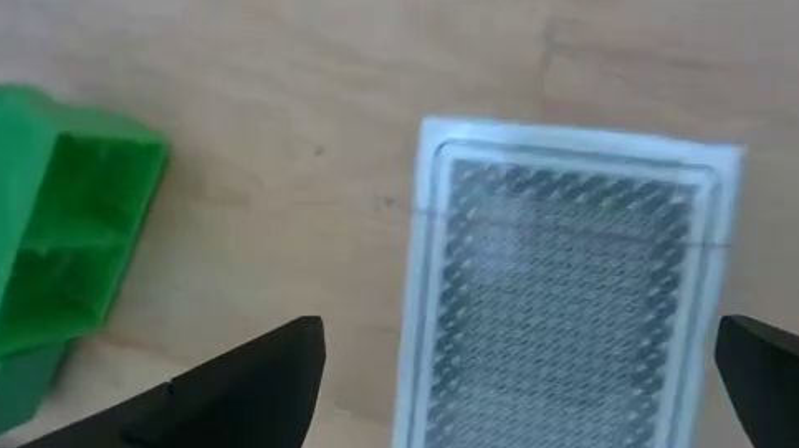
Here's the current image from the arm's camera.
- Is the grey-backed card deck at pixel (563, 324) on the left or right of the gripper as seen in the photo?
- right
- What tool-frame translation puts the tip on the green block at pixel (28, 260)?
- left 12.1 cm, up 0.6 cm, forward 2.7 cm
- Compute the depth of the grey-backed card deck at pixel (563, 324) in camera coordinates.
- 11.8 cm
